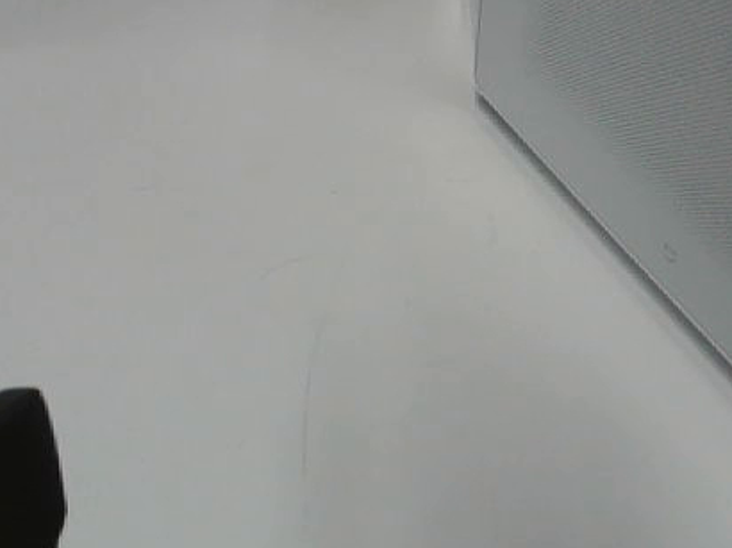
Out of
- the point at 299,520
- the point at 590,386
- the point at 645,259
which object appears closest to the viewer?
the point at 299,520

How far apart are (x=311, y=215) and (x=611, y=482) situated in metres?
0.209

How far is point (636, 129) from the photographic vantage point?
395 millimetres

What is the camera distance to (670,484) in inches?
14.50

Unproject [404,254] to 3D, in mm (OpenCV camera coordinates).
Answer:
(20, -10, 457)

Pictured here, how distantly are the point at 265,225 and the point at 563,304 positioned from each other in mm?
163

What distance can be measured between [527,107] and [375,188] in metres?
0.095

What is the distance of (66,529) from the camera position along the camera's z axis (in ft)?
1.224

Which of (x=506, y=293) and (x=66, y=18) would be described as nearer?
(x=506, y=293)

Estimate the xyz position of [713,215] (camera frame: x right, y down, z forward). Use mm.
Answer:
(148, -25, 368)

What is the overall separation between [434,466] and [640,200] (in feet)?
0.523

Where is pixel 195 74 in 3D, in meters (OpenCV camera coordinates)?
(-0.108, -0.127, 0.563)

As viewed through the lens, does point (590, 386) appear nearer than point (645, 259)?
Yes

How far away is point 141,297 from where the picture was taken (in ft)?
1.474

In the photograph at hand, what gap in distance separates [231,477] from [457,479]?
0.096 meters

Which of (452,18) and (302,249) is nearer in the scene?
(302,249)

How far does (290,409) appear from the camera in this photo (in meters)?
0.402

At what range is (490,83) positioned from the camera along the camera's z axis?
50.9cm

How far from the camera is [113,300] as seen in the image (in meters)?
0.449

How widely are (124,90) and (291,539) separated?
0.318 m

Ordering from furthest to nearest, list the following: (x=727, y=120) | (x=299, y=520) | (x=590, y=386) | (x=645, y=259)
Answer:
(x=645, y=259), (x=590, y=386), (x=299, y=520), (x=727, y=120)

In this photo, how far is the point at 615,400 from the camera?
1.295ft

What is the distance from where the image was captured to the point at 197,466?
0.388 meters
